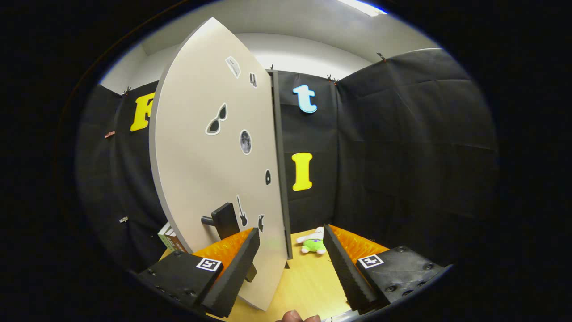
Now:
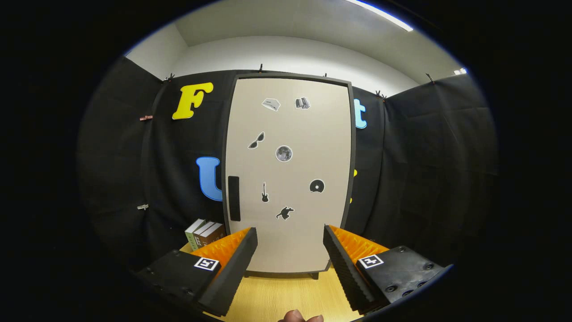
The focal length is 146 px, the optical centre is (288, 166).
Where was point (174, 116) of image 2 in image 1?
[132, 128]
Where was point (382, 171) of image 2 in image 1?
[339, 152]
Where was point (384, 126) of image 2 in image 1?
[337, 108]
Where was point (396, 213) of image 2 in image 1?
[361, 193]
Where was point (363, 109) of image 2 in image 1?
[312, 94]
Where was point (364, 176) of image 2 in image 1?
[321, 159]
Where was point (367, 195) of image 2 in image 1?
[327, 178]
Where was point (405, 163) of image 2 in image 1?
[362, 142]
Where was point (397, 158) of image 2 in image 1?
[352, 138]
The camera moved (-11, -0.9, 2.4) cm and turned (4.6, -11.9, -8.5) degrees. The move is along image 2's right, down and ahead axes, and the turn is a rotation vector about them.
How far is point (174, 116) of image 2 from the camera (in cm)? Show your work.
Same point in image 1: (132, 128)
Lens distortion: too large to triangulate
Depth ~ 73.8 cm
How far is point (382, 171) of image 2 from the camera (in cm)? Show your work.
Same point in image 1: (339, 152)
Lens distortion: too large to triangulate
Depth ~ 103.6 cm
